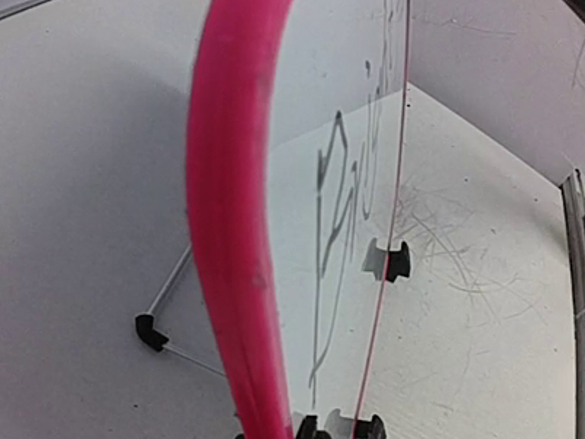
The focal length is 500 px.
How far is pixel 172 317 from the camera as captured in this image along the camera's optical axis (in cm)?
31.5

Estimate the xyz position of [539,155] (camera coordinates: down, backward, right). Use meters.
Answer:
(-0.098, -0.713, 0.388)

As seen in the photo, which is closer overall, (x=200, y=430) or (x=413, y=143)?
(x=200, y=430)

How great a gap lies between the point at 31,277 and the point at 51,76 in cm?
21.7

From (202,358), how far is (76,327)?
81 mm

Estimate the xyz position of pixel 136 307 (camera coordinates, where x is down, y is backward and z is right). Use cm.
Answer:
(5.7, -30.8, -10.1)

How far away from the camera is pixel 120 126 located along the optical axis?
406mm

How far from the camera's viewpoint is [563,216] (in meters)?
0.645

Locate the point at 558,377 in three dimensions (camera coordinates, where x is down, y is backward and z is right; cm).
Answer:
(15.7, -42.5, 26.0)

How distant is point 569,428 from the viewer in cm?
38.6

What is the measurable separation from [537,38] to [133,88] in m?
0.548

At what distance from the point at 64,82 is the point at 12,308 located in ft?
0.769

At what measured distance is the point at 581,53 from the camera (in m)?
0.603

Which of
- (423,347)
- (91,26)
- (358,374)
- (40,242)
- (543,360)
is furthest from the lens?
(91,26)

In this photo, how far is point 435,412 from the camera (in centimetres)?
34.6

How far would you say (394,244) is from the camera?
0.450 meters

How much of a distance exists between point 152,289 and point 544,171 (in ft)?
2.129

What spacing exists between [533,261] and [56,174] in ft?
1.647

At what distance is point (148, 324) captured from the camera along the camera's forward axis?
0.299 meters

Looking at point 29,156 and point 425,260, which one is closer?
point 29,156

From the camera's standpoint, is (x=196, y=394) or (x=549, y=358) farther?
(x=549, y=358)

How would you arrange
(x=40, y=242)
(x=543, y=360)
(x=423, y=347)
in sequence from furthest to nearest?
(x=543, y=360)
(x=423, y=347)
(x=40, y=242)

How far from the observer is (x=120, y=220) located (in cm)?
34.5
